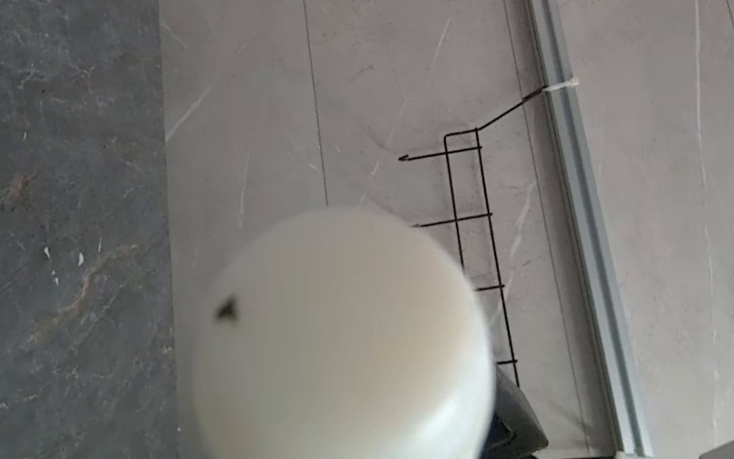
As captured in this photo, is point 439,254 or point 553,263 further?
point 553,263

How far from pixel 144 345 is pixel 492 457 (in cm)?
46.7

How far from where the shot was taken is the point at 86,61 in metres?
0.551

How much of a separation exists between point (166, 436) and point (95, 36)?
0.386 meters

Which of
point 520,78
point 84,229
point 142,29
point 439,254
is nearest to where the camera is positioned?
point 439,254

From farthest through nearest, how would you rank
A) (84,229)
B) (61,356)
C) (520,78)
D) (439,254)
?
(520,78)
(84,229)
(61,356)
(439,254)

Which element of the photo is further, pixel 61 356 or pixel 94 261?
pixel 94 261

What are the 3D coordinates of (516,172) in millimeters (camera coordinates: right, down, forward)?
(175, -68, 724)

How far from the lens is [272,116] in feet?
2.511

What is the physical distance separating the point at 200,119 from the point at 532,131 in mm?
416

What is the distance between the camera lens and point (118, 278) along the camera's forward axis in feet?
1.911

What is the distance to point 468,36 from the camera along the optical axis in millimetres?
740

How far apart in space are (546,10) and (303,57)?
304 millimetres

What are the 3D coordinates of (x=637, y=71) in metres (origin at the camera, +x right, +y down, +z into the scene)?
(0.319, -0.178, 0.715)

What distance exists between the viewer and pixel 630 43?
719 mm

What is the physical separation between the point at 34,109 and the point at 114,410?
25.5cm

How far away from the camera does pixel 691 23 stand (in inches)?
27.99

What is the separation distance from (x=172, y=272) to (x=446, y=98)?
1.291ft

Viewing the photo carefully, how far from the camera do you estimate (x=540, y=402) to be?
2.321 feet

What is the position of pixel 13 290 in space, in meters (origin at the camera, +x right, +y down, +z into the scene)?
(-0.252, 0.038, 0.436)

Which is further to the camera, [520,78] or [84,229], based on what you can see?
[520,78]

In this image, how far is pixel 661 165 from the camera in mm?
707

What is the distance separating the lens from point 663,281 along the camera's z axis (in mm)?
700
